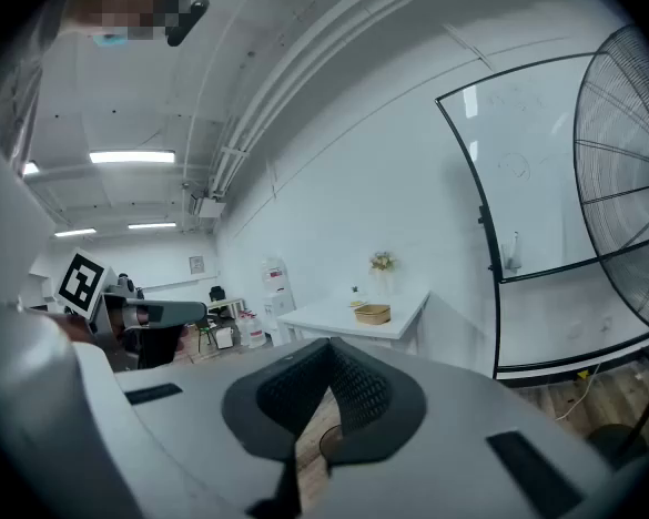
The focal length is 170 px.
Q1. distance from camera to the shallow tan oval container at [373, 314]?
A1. 28 inches

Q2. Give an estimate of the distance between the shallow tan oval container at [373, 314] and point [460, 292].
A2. 26 inches

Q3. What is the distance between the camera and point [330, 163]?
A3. 57 inches

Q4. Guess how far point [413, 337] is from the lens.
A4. 44 inches

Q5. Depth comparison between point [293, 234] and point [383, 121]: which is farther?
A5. Point [293, 234]

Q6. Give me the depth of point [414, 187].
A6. 39 inches

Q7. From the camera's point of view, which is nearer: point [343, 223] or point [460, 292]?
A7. Point [460, 292]

